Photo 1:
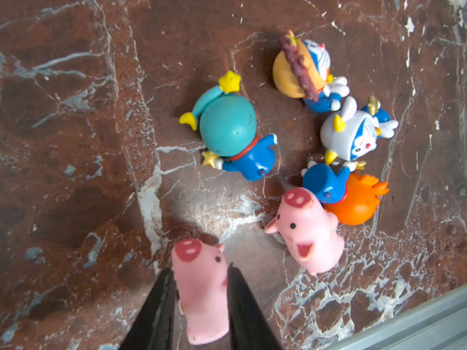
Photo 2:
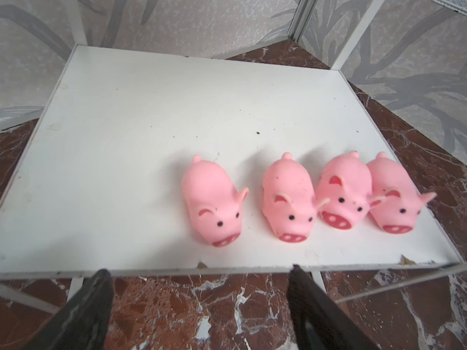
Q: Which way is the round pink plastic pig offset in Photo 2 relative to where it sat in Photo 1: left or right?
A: Left
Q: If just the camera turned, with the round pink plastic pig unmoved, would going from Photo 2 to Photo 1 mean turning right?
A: No
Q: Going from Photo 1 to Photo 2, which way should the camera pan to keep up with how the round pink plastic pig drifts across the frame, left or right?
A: Left
